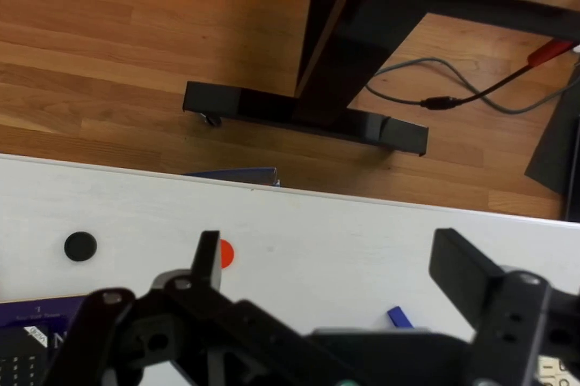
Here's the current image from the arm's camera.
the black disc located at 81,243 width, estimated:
3.3cm
